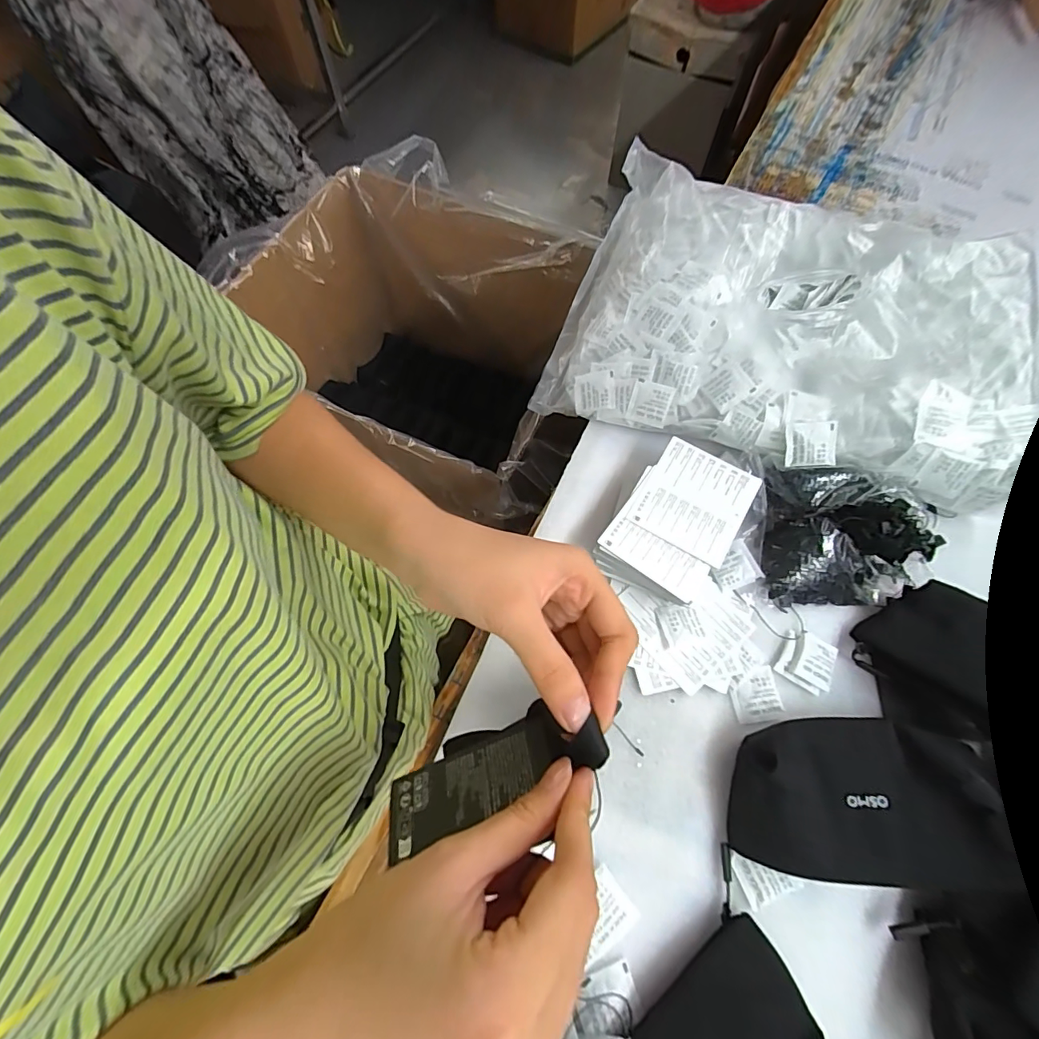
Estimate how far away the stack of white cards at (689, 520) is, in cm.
43.6
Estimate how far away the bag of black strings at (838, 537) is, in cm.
42.3
